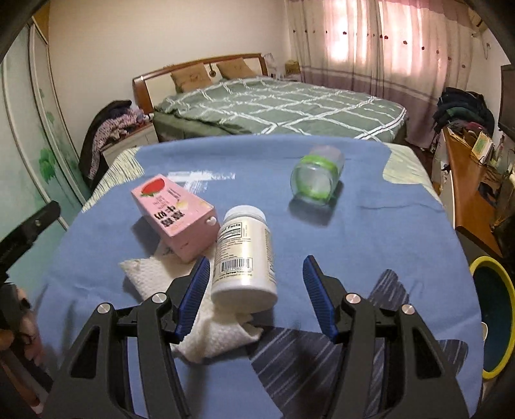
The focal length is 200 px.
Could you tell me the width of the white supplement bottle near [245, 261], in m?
Somewhere near 0.041 m.

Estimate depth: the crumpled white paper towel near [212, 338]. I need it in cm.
It's about 11.1 cm away.

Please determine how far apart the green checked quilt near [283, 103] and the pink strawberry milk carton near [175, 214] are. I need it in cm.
It comes to 137.5 cm.

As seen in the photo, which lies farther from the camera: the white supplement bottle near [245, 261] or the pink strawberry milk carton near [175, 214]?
That's the pink strawberry milk carton.

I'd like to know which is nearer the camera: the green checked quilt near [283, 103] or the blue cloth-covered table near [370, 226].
That would be the blue cloth-covered table.

